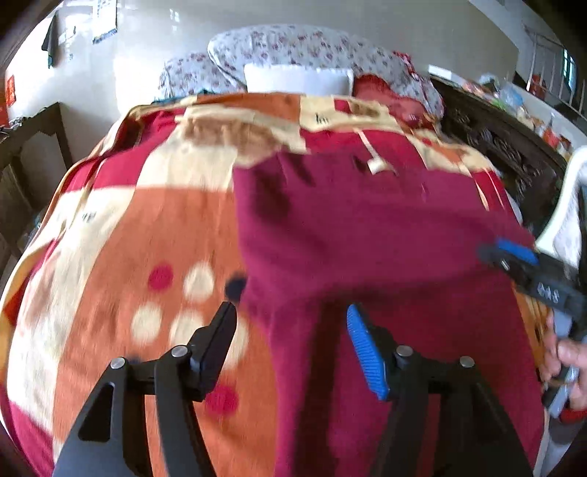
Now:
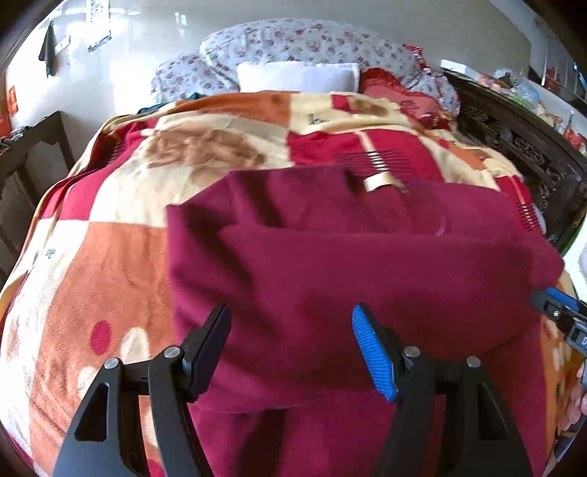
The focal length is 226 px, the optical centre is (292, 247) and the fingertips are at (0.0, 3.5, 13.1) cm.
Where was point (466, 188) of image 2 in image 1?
[444, 175]
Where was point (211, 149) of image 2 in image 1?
[245, 136]
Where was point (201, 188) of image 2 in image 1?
[253, 161]
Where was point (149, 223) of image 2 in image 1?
[205, 186]
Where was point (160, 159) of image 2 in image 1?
[201, 140]
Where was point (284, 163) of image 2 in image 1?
[304, 150]
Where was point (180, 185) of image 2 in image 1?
[231, 159]
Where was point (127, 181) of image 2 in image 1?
[176, 155]
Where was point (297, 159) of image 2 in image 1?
[313, 148]
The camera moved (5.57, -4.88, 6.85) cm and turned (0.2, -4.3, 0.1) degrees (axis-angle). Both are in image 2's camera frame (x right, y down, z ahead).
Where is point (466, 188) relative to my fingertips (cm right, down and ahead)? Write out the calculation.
Same point in image 1: (444, 175)
Lens distortion: too large to triangulate
Depth ≈ 19.8 cm
Right of the camera ≈ 20.2 cm
Down from the camera ≈ -6.8 cm
From the fingertips = (right, down, depth) − fingertips = (20.2, -6.8, 19.8) − (0.0, 3.5, 13.1) = (20.2, -10.3, 6.7) cm
Is that point where the fingertips would close? no
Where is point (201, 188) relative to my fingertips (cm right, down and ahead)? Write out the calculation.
Same point in image 1: (253, 161)
Lens distortion: small
Corrected for the turn = (253, 161) rotated by (-0.2, 4.3, -0.1) degrees = (270, 163)
Parallax in x = 270 − 201 = 69 px
Pixels from centre = 270 − 292 = -22 px
Depth = (focal length × move right − pixels from centre × move ahead) ÷ parallax = (226 × 5.57 − (-22) × 6.85) ÷ 69 = (1258.82 − (-150.7)) ÷ 69 = 1409.52 ÷ 69 = 20.4 cm
Right of the camera ≈ -8.9 cm
Down from the camera ≈ -5.8 cm
From the fingertips = (right, down, depth) − fingertips = (-8.9, -5.8, 20.4) − (0.0, 3.5, 13.1) = (-8.9, -9.3, 7.3) cm
Is that point where the fingertips would close? no
